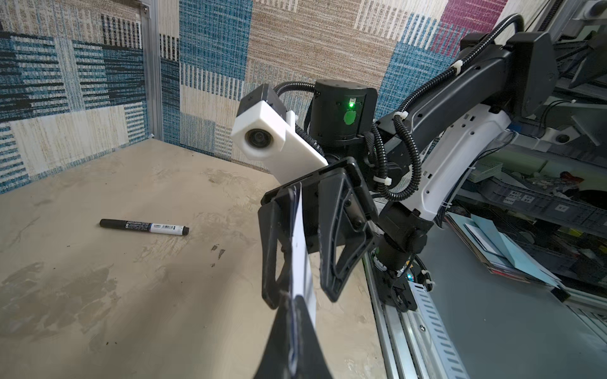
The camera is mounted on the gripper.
> So how far away from us is the spot at (136,190) in this picture in cm?
The spot at (136,190) sits about 47.8cm away.
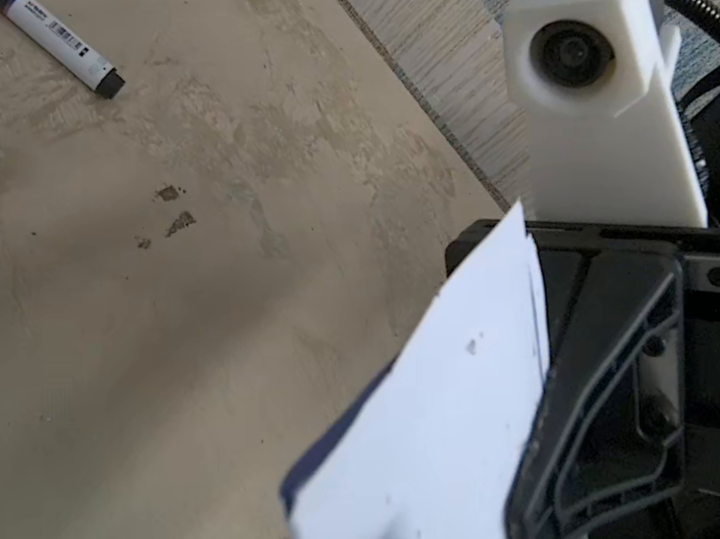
> So how far away from us is the spot at (199,46) in this picture in cm?
The spot at (199,46) sits about 44.1cm away.
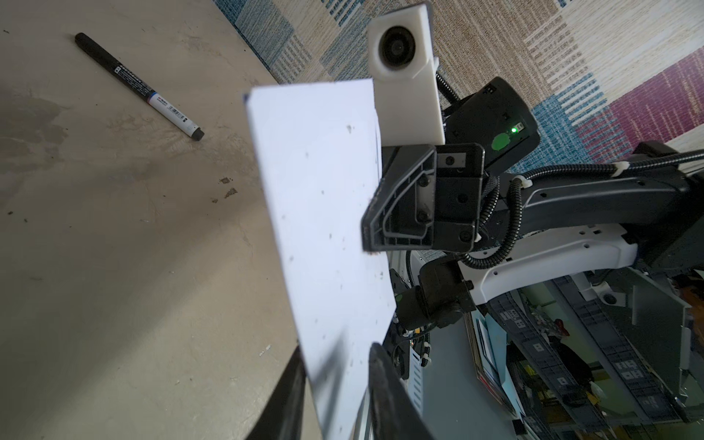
> So how far away from us is the spot at (111,88) in this picture in cm?
The spot at (111,88) sits about 27.2cm away.
